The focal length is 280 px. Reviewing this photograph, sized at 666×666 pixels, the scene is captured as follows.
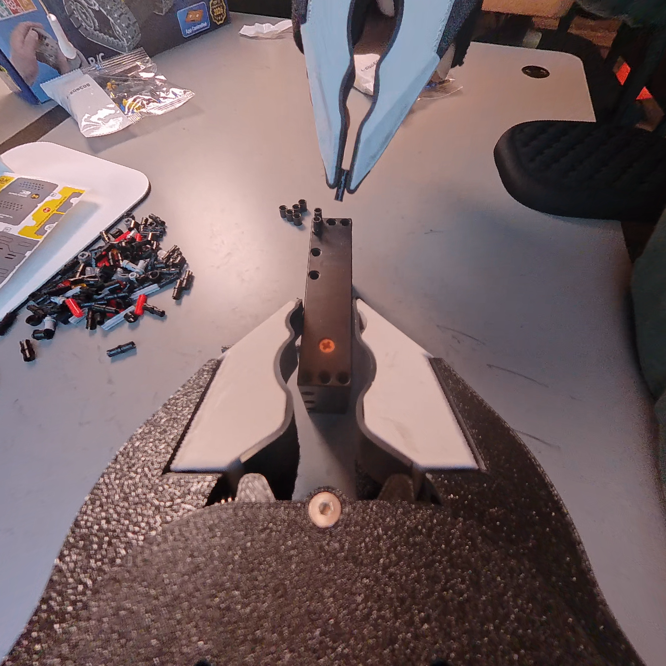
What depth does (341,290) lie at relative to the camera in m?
0.144

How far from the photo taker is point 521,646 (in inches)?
1.50

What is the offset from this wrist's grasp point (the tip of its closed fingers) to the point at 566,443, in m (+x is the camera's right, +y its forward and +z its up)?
(0.136, 0.010, -0.079)

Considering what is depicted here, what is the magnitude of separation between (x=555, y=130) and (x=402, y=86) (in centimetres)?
25.8

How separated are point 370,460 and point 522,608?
0.039 meters

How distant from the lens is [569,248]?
0.764 ft

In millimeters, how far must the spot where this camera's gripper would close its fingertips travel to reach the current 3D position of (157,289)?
144

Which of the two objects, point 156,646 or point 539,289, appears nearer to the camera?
point 156,646

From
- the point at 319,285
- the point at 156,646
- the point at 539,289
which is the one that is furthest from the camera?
the point at 539,289

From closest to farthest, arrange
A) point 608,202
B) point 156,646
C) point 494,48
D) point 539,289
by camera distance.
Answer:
point 156,646
point 539,289
point 608,202
point 494,48

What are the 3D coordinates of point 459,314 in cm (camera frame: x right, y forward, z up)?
(9.2, 20.3, 1.3)

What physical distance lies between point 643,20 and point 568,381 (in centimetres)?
24.6

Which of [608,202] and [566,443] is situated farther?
[608,202]

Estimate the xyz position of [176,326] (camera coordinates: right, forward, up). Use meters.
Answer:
(-0.110, 0.197, 0.004)

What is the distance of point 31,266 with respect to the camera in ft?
0.706

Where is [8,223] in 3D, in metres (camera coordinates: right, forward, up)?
(-0.259, 0.223, 0.088)

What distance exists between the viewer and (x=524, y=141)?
0.271m

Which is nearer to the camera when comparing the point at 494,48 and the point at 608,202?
the point at 608,202

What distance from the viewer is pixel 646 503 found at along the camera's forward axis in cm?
14.8

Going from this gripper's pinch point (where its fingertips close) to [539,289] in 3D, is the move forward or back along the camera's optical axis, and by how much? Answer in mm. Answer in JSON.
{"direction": "forward", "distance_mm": 61}

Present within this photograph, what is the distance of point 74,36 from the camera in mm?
323

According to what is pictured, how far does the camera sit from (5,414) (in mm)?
168

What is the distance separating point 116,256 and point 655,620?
374 millimetres

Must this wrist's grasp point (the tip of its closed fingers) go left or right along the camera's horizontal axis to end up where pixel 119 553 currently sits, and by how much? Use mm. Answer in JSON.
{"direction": "left", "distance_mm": 38}

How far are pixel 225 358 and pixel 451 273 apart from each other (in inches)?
7.43

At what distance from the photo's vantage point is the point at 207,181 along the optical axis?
0.887ft

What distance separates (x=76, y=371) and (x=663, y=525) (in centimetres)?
34.6
